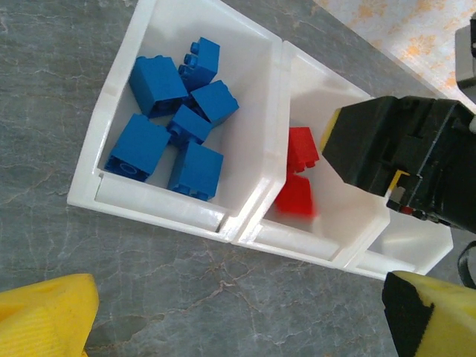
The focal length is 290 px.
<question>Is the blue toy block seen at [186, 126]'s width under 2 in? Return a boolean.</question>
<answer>true</answer>
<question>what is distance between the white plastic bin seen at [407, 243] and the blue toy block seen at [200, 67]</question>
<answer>12 in</answer>
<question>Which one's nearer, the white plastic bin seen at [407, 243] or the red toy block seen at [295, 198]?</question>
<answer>the red toy block</answer>
